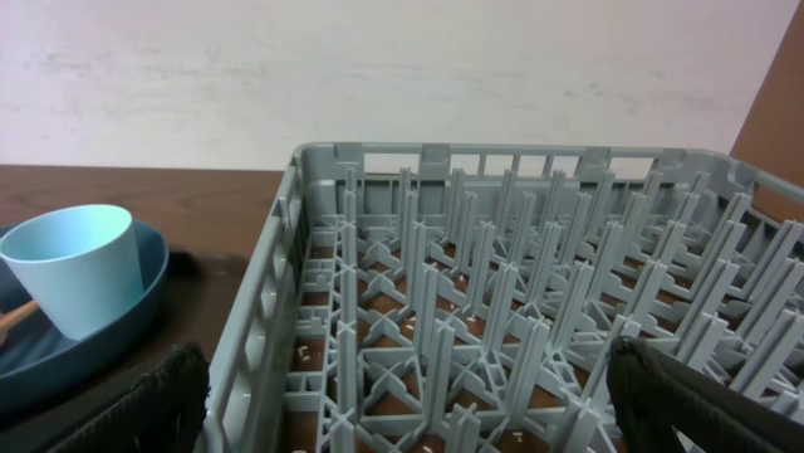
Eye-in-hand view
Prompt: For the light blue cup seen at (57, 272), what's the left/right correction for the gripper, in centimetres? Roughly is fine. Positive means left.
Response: 22

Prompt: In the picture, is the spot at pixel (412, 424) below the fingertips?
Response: yes

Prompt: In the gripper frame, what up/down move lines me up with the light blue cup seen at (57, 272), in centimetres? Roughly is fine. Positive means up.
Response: -6

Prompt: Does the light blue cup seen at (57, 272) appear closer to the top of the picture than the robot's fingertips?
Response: yes

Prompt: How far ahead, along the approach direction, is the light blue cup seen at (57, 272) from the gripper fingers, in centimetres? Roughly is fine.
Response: 15

